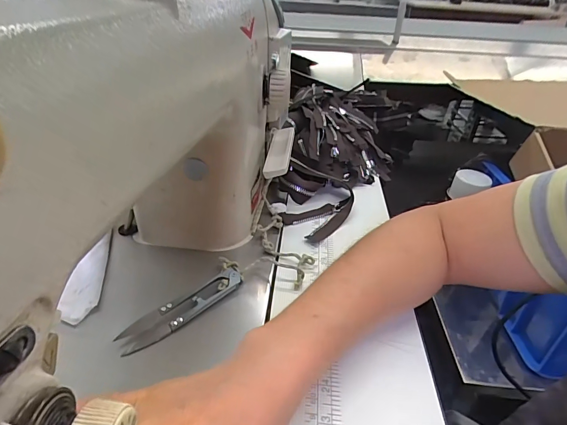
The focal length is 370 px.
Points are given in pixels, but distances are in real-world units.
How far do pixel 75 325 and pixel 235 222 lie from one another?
0.505 ft

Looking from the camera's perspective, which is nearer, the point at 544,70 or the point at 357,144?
the point at 357,144

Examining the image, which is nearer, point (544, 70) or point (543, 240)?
point (543, 240)

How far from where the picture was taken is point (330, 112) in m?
0.557

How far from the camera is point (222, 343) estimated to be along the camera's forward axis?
276mm

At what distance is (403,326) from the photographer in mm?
292

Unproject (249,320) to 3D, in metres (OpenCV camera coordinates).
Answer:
(-0.027, 0.086, 0.294)

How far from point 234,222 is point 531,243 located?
240 mm

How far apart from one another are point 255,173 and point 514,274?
9.80 inches

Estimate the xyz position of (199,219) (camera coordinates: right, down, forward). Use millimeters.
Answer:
(-77, 7, 336)

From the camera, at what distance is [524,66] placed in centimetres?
100.2

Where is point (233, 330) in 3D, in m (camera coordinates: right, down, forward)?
(-0.038, 0.091, 0.284)

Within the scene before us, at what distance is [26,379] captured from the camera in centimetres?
10.0

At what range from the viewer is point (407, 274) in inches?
10.95

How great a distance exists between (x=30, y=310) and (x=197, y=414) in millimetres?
122

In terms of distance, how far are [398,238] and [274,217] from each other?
140mm

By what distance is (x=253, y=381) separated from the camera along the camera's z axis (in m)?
0.200

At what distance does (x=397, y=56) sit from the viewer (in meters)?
0.959

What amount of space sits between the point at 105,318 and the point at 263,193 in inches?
8.04

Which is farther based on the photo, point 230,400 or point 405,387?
point 405,387

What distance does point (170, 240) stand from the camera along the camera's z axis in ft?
1.147

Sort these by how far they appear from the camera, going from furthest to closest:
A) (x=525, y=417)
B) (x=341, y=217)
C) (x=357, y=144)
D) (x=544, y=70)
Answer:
(x=544, y=70), (x=357, y=144), (x=341, y=217), (x=525, y=417)

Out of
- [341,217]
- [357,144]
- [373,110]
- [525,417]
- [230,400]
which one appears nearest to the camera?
[230,400]
